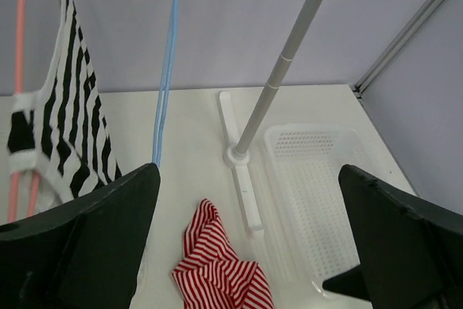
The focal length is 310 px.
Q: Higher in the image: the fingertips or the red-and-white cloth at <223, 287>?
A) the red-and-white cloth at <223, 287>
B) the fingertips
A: B
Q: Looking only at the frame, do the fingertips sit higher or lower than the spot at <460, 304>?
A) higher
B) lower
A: A
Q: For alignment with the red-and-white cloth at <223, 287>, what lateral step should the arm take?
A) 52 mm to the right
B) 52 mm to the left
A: B
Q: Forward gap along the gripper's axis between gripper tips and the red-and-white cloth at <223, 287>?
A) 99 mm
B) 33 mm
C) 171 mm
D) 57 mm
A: D
